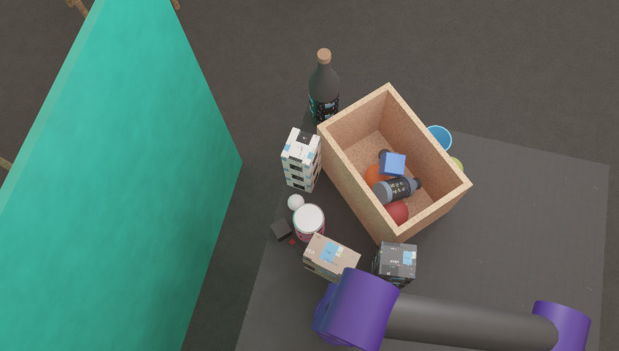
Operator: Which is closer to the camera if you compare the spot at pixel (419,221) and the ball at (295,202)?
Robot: the spot at pixel (419,221)
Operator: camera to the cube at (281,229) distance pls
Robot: about 116.5 cm
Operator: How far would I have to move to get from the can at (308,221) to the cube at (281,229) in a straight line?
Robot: about 9.8 cm
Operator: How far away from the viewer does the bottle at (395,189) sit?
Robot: about 110.1 cm
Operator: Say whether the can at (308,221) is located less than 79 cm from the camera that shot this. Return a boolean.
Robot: false
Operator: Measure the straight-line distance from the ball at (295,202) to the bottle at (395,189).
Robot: about 25.4 cm
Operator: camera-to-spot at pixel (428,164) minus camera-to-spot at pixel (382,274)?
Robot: about 15.1 cm
